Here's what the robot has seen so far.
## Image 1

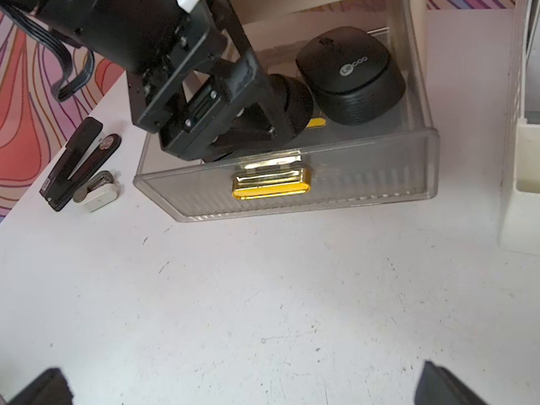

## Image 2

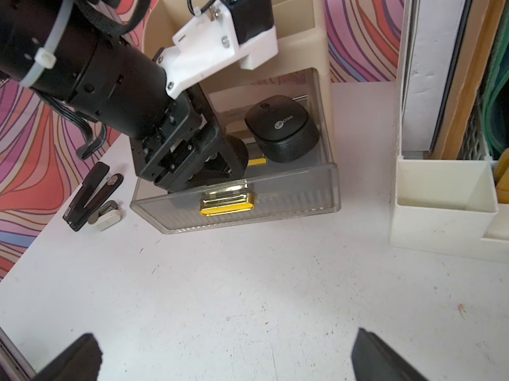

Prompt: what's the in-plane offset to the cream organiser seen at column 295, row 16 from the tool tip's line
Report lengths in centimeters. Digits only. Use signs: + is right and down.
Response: [6.5, -11.6]

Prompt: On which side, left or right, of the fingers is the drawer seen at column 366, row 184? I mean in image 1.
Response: right

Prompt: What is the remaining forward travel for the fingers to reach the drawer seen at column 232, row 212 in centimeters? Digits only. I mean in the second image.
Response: 16.6

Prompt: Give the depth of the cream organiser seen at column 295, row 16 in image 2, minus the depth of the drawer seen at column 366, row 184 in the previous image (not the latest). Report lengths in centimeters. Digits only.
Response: 4.2

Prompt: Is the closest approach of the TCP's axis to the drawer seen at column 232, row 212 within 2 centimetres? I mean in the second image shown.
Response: No.

